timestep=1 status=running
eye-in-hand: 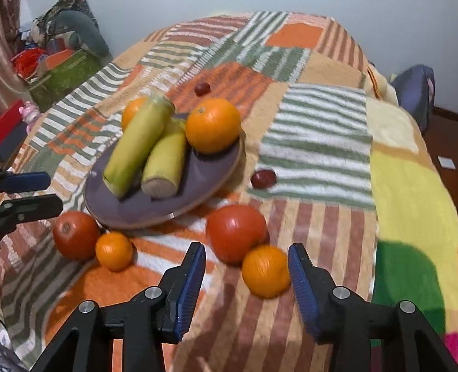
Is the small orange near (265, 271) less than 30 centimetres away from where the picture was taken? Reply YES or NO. YES
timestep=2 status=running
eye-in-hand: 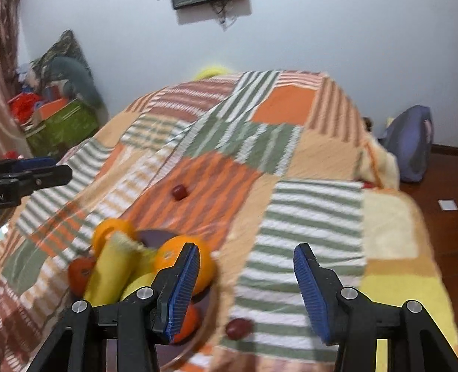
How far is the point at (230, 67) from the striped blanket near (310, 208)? 116.6 centimetres
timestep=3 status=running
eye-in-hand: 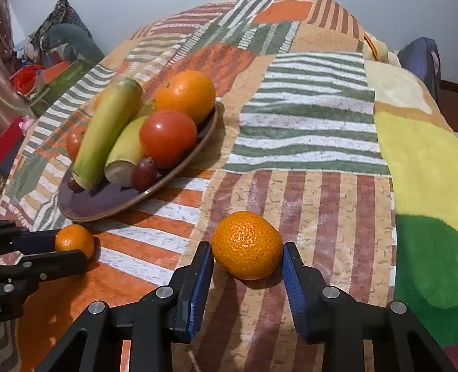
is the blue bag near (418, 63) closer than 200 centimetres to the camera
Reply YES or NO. YES
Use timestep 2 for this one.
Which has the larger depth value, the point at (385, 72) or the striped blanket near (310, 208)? the point at (385, 72)
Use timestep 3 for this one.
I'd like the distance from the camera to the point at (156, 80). 32.9 centimetres
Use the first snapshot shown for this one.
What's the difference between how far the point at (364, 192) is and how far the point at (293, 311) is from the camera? 5.5 centimetres
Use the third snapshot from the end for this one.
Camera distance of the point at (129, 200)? 23.1 centimetres
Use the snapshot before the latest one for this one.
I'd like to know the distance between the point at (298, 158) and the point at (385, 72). 116.2 centimetres
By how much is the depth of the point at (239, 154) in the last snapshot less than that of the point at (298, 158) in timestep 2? 19.6 centimetres
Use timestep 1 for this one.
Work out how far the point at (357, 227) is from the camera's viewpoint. 17.2 centimetres
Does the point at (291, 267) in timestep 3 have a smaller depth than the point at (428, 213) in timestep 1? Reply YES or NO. YES
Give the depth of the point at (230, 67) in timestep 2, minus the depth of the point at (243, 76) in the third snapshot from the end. 80.7 centimetres
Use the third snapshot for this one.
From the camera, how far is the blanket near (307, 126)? 19.7 centimetres
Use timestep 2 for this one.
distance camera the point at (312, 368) 14.0 centimetres
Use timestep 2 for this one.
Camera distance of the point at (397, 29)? 79.1 centimetres
